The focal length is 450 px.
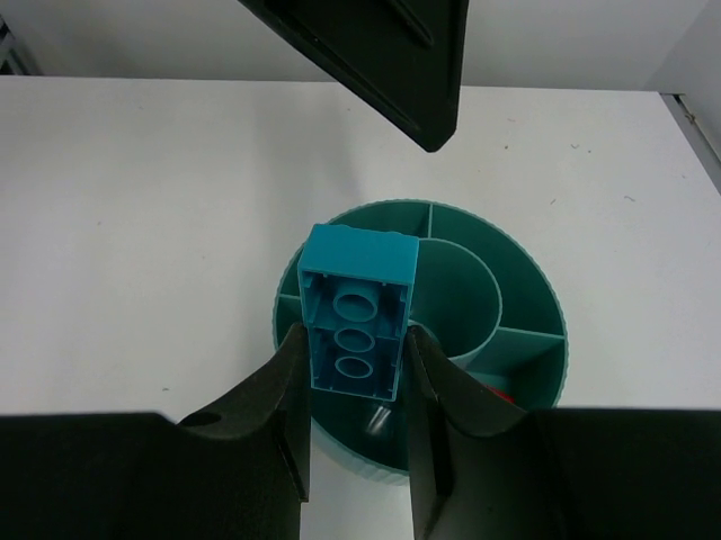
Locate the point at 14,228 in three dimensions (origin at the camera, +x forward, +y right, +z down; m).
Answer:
(0.327, -0.264, -0.035)

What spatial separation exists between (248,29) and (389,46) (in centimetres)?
42.7

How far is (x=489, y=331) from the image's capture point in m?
0.201

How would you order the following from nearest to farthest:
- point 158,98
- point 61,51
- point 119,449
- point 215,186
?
1. point 119,449
2. point 215,186
3. point 158,98
4. point 61,51

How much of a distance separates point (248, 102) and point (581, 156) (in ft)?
1.062

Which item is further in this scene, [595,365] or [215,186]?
[215,186]

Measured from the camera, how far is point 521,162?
41.3cm

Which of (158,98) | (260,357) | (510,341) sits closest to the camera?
(510,341)

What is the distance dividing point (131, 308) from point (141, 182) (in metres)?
0.115

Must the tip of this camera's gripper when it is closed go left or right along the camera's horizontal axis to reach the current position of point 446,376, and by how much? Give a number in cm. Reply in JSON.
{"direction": "right", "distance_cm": 2.0}

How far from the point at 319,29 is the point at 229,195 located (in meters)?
0.266

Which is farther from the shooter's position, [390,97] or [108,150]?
[108,150]

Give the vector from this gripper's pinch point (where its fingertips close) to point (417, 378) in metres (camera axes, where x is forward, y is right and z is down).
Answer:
(-0.039, 0.015, 0.004)

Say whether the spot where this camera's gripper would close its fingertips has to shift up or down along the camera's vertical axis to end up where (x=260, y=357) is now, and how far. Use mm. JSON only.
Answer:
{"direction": "down", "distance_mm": 33}

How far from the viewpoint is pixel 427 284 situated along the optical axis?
9.71 inches

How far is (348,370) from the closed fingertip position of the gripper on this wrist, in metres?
0.012

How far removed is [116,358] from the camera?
28.7 cm

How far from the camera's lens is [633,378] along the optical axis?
31.6 cm

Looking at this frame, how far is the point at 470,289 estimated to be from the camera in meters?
0.226

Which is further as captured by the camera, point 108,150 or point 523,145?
point 523,145

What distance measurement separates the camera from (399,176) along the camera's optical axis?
389 millimetres

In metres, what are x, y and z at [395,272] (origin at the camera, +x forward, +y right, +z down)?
(0.121, 0.007, -0.001)

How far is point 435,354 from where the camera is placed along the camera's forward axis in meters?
0.116

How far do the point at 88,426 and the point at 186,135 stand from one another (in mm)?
406

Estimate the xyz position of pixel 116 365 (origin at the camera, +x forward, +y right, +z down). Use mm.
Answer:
(285, -164, 58)

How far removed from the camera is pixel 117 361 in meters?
0.286

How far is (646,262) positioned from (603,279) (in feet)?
0.155
